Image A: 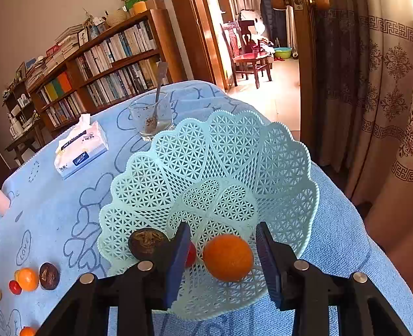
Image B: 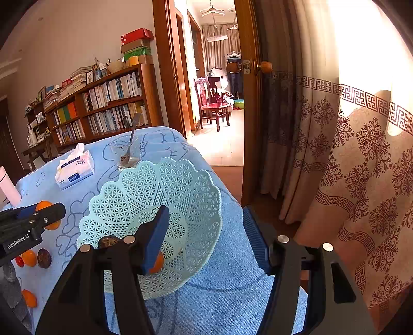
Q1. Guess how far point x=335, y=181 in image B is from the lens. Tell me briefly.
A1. Maybe 42.2 centimetres.

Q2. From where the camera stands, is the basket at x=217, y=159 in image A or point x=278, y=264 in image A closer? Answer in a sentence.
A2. Point x=278, y=264 in image A sits closer.

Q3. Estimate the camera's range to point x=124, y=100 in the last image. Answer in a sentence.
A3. I'd say 111.5 centimetres.

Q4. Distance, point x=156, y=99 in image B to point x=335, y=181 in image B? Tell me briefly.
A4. ~133.2 centimetres

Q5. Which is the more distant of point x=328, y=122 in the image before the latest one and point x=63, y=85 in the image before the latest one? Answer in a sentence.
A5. I'd go with point x=63, y=85 in the image before the latest one.

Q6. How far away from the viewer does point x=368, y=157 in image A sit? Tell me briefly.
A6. Depth: 63.1 centimetres.

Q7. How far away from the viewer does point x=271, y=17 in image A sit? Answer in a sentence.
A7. It's about 323.3 centimetres away.

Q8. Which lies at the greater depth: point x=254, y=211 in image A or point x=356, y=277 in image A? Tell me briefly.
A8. Point x=254, y=211 in image A, by depth.

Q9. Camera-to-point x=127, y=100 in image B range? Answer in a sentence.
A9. Its depth is about 110.5 centimetres.

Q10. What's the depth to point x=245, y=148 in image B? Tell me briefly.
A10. Close to 68.3 centimetres.

